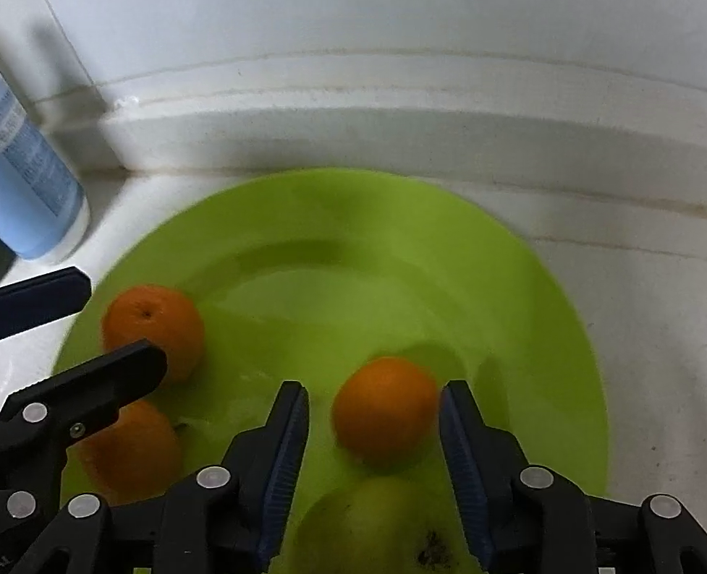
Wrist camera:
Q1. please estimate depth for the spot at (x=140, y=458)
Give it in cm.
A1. 12.8

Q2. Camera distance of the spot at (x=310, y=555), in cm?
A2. 9.8

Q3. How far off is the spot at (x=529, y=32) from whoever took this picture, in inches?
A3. 5.8

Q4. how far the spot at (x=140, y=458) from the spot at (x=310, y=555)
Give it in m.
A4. 0.067

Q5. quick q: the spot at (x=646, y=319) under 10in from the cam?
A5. yes

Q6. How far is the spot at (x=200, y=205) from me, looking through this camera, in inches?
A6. 7.9

